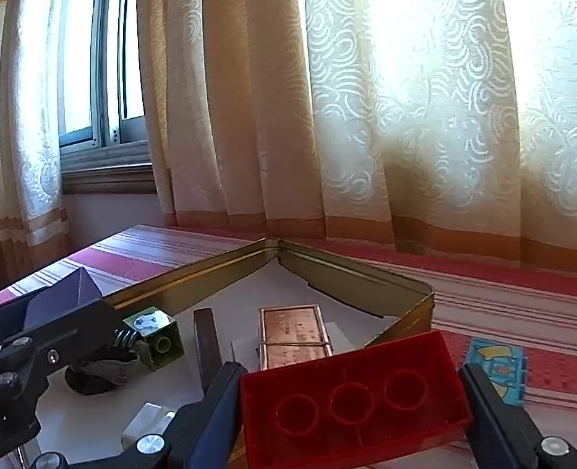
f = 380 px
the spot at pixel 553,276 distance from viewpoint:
365 mm
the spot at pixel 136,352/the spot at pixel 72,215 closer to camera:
The spot at pixel 136,352
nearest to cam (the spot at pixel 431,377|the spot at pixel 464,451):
The spot at pixel 431,377
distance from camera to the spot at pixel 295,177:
505 mm
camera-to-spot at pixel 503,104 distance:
340 mm
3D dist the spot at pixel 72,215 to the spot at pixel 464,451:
1030 mm
